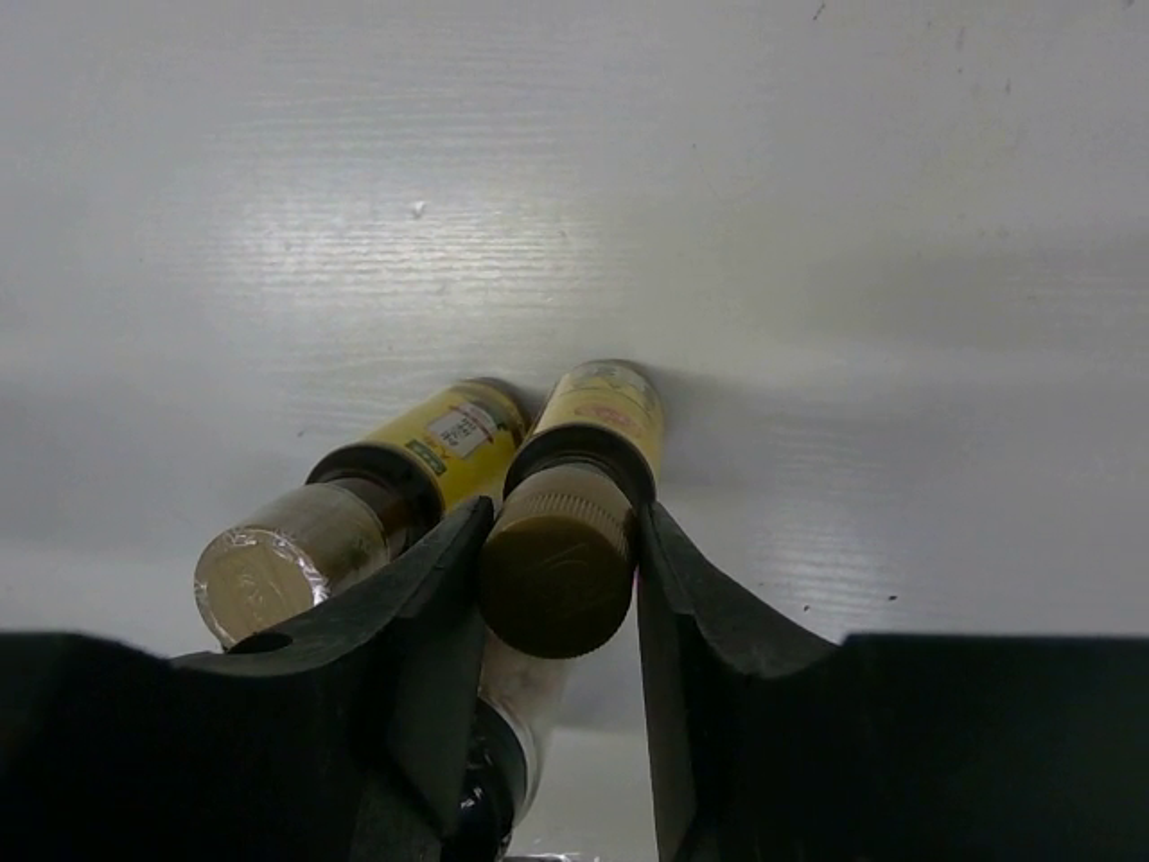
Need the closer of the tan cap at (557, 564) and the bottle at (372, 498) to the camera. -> The tan cap
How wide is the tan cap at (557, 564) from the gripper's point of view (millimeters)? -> 27 mm
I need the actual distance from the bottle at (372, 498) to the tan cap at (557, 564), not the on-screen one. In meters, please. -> 0.054 m
